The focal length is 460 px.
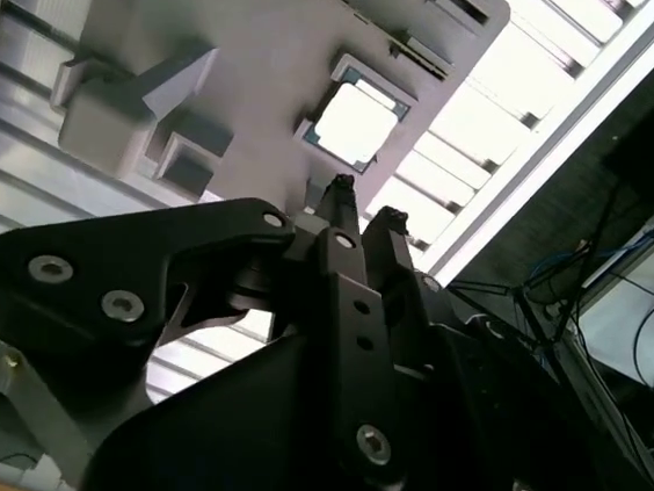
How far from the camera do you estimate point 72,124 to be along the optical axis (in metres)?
0.171

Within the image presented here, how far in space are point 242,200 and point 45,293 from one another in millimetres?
54

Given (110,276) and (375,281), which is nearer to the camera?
(110,276)

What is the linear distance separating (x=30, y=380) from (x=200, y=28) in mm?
265

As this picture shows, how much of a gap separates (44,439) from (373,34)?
0.275 metres

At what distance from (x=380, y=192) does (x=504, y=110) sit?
3.97 inches

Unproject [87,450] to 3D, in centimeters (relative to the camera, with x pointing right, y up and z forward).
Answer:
(-3.2, -2.8, 6.1)

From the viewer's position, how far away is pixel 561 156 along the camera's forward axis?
12.83 inches

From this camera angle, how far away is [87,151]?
0.176m

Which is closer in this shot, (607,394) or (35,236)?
(35,236)

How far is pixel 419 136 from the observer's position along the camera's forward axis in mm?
315

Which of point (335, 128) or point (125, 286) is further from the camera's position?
point (335, 128)

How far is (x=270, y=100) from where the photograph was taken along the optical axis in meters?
0.303

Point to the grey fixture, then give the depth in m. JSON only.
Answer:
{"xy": [246, 44], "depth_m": 0.286}

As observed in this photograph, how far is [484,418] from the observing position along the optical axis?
7.9 centimetres

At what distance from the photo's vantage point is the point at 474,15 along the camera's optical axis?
25.8 cm

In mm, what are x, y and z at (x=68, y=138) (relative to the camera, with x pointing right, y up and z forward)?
(-98, 41, 174)

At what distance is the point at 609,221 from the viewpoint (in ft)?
4.172

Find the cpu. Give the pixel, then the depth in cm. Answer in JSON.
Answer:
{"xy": [355, 127], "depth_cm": 29.7}
